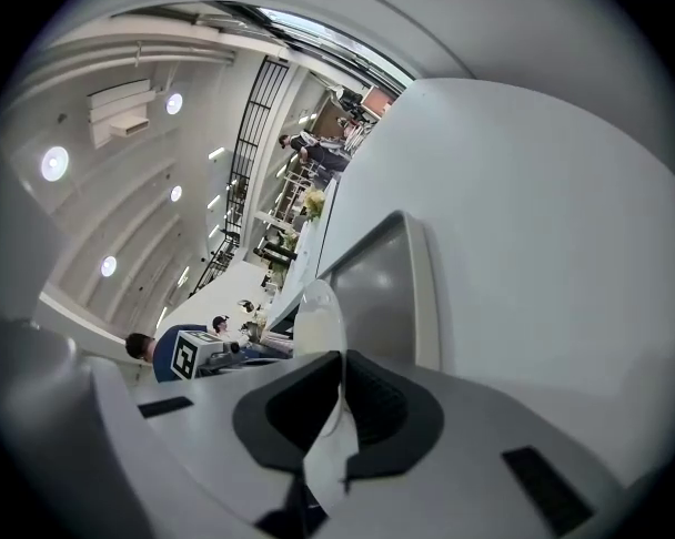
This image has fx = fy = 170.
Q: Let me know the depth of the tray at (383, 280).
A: Roughly 8.6 inches.
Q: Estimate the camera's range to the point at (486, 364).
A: Estimated at 3.4 inches.
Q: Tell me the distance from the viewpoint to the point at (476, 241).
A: It's roughly 5.0 inches from the lens.
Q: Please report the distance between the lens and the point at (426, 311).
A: Around 5.3 inches.
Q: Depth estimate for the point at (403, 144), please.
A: 13.3 inches.
